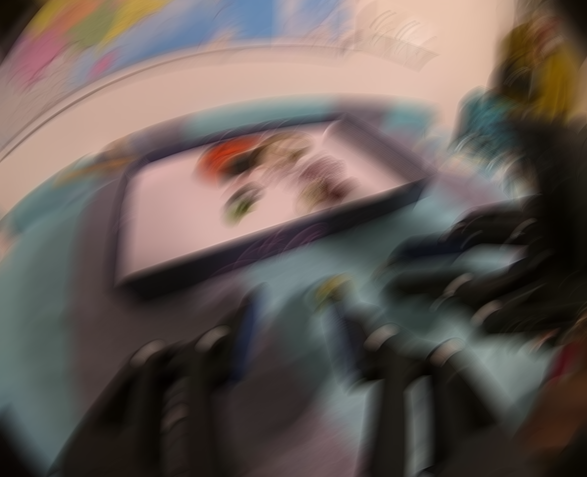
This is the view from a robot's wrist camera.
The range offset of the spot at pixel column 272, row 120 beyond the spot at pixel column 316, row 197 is 12.1cm.
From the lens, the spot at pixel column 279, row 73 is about 30.5cm away.
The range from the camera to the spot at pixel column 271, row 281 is 15.5cm.
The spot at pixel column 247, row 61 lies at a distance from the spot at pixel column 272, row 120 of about 11.3cm.
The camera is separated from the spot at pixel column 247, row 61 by 26.7cm.
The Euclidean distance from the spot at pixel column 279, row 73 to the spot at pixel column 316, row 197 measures 25.5cm.
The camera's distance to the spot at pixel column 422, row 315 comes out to 13.7cm.
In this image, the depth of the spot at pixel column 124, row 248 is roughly 14.0cm.
